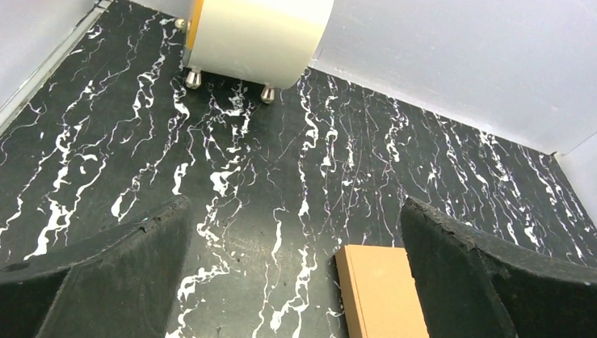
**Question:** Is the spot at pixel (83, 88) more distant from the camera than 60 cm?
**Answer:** No.

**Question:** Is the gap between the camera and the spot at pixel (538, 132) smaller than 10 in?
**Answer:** No.

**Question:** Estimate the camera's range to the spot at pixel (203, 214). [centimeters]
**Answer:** 44.2 cm.

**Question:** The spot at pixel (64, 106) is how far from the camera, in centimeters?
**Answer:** 45.8 cm.

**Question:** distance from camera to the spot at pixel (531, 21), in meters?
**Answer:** 0.668 m.

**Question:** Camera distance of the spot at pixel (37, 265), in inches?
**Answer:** 3.0 in.

